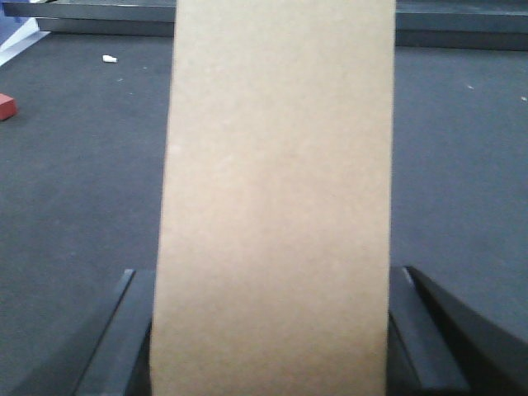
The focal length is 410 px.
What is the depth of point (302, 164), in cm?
8.6
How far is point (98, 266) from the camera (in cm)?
53.1
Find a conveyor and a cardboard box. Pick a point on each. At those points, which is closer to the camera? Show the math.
Conveyor: at (75, 182), depth ≈ 66.2 cm
Cardboard box: at (276, 190), depth ≈ 8.6 cm
Compare the depths: 8.6 < 66.2
Closer: cardboard box
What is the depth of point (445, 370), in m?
0.07
